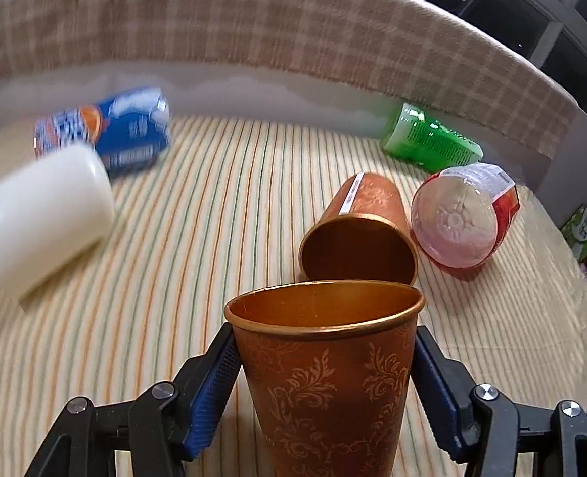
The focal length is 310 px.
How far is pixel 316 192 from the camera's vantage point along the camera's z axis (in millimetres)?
283

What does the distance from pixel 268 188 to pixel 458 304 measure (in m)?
0.190

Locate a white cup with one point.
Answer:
[40, 216]

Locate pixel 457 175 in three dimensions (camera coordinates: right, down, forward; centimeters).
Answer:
(12.6, -5.0, 21.4)

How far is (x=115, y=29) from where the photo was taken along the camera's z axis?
9.77 inches

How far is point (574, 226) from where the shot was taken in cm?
57.3

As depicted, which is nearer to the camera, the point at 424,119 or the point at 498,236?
the point at 498,236

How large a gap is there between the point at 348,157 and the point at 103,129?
25.1 cm

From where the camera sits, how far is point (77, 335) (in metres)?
0.150

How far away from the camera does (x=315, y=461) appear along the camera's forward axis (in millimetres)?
85

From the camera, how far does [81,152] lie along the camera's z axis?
0.529 ft

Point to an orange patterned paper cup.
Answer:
(329, 386)

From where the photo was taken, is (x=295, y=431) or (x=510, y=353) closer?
(x=295, y=431)

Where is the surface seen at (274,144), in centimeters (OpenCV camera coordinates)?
(-2.1, -10.0, 32.1)

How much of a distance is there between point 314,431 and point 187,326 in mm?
115

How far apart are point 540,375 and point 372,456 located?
222 millimetres

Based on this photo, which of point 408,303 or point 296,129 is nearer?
point 408,303

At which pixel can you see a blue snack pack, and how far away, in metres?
(118, 131), 0.211 metres

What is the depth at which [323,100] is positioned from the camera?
1.170 feet

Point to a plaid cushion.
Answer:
(270, 27)

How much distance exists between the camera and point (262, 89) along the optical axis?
1.122 feet
